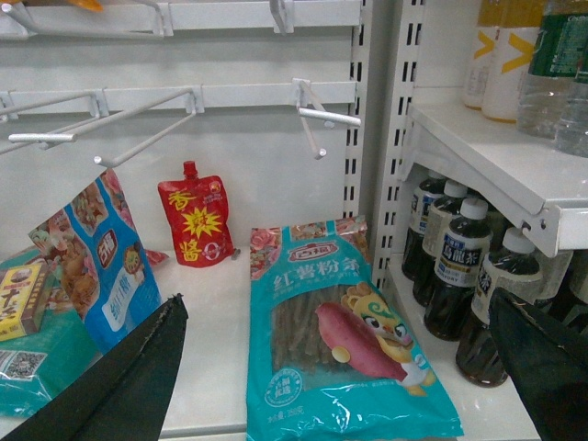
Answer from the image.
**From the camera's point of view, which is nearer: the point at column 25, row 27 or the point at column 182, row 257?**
The nearer one is the point at column 25, row 27.

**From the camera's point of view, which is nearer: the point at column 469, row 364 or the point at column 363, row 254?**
The nearer one is the point at column 469, row 364.

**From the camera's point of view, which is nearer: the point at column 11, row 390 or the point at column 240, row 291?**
The nearer one is the point at column 11, row 390.

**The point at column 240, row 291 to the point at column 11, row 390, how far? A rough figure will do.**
Around 280mm, point to point.

